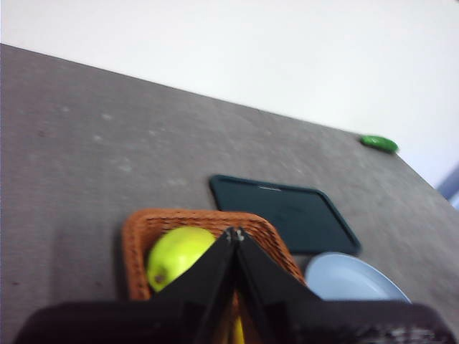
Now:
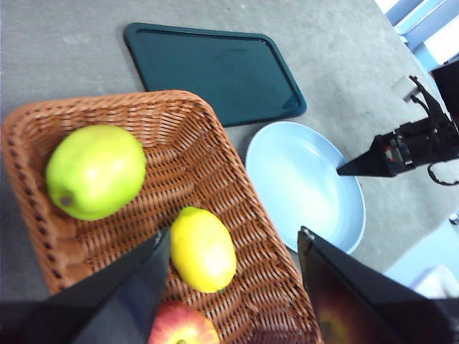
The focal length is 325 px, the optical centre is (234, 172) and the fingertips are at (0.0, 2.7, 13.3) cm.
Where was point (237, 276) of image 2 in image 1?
out of view
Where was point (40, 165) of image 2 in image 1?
[144, 251]
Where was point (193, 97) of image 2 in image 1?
[260, 219]
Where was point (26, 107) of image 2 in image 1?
[145, 210]
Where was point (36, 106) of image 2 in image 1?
[151, 210]
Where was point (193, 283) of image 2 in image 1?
out of view
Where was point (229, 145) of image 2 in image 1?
[291, 259]
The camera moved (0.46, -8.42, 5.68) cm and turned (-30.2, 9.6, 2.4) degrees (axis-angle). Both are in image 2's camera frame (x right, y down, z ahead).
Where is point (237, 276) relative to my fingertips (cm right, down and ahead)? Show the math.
Match in image 1: out of view, so can't triangulate
Depth by eye ≈ 34.2 cm
Right of the camera = (x - centre x) * depth / focal length = (237 - 234) * 34.2 / 325 = 0.3 cm
Down from the camera = (y - centre y) * depth / focal length = (276 - 172) * 34.2 / 325 = 10.9 cm
Offset = (right, down, depth) - fingertips = (0.3, 10.9, 34.2) - (0.0, 2.7, 13.3) = (0.3, 8.2, 20.9) cm
Between the fingers? no
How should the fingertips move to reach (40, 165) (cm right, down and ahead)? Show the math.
Match in image 1: (144, 251)
Lens distortion: small
Without the rotation = (144, 251) rotated by (30.2, -9.6, -2.4) degrees = (79, 80)
Shift in y = 80 - 165 = -85 px
Pixels from centre = 80 - 172 = -92 px
Depth = (focal length * move down - pixels from centre * move ahead) / shift = (325 * (-8.42) - (-92) * 5.68) / (-85) = (-2736.5 - (-522.56)) / (-85) = -2213.94 / (-85) = 26.0 cm
Right of the camera = (x - centre x) * depth / focal length = (40 - 234) * 26.0 / 325 = -15.5 cm
Down from the camera = (y - centre y) * depth / focal length = (165 - 172) * 26.0 / 325 = -0.6 cm
Offset = (right, down, depth) - fingertips = (-15.5, -0.6, 26.0) - (0.0, 2.7, 13.3) = (-15.5, -3.3, 12.7) cm
Between the fingers? no
